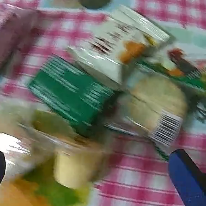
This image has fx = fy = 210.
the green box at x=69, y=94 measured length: 7.2 cm
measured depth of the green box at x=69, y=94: 17.8 cm
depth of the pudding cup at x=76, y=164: 14.7 cm
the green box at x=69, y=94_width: 4.4 cm
